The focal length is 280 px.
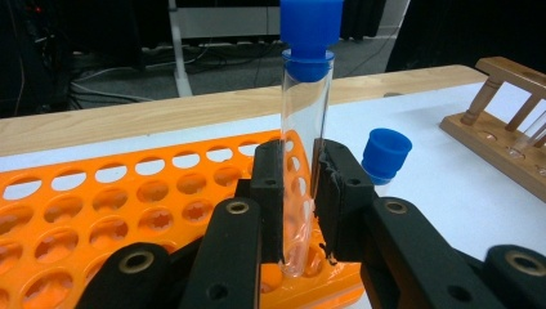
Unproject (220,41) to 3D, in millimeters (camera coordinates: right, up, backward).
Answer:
(-375, 811, -1998)

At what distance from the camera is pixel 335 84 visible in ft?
1.44

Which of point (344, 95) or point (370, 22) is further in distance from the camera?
point (370, 22)

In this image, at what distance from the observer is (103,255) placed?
132mm

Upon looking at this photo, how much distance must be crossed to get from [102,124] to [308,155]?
0.31 m

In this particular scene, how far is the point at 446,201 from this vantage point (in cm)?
24.4

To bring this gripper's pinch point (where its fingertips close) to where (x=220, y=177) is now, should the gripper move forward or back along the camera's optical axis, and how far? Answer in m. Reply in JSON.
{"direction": "forward", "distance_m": 0.065}

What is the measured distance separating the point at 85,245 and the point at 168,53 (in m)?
1.99

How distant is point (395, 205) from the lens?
0.07 m

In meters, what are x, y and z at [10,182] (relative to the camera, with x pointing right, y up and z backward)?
(-0.151, -0.016, -0.160)

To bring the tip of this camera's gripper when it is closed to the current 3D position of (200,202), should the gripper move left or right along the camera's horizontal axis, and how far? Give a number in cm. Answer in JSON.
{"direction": "left", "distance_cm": 5.2}

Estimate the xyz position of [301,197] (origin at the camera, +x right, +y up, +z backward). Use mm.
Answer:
(9, -13, -87)

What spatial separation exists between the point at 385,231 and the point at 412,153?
25.9 centimetres

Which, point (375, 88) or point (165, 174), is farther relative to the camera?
point (375, 88)

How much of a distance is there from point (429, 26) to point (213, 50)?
4.412 ft

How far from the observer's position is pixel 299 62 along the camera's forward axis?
0.204ft

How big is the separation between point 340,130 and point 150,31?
6.110 ft

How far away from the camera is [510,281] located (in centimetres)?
5.2

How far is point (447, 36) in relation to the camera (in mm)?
1152

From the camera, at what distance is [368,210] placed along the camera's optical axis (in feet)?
0.24

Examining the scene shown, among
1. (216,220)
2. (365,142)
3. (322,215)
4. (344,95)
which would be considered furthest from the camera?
(344,95)

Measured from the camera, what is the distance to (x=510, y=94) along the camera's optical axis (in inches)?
16.62

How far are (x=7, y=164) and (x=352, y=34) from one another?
8.134 feet

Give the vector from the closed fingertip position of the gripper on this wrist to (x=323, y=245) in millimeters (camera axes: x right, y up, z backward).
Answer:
(16, -38, -26)

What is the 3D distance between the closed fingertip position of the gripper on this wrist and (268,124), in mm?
198

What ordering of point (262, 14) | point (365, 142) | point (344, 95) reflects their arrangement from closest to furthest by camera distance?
point (365, 142) → point (344, 95) → point (262, 14)

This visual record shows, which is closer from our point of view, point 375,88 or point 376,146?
point 376,146
